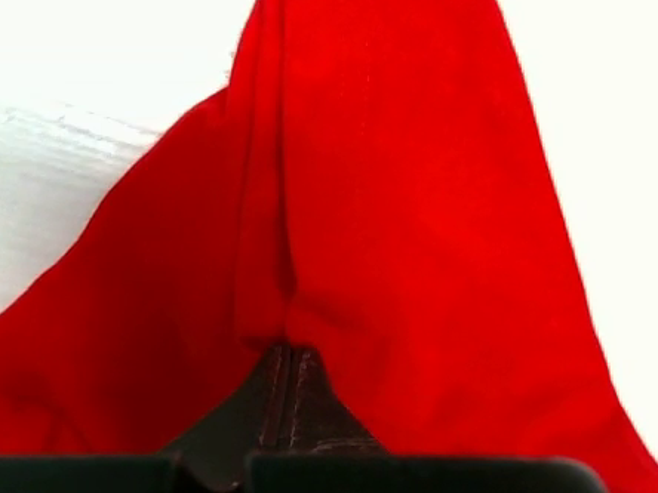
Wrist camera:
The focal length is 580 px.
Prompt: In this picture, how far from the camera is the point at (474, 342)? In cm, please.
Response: Approximately 16.0 cm.

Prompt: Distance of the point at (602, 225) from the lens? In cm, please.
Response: Approximately 17.0 cm.

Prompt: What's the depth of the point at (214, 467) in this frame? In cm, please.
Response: Approximately 7.1 cm.

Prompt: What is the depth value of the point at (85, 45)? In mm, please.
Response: Approximately 136 mm.

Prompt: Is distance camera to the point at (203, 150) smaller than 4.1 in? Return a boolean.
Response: False

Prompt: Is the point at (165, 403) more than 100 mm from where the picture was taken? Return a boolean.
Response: True

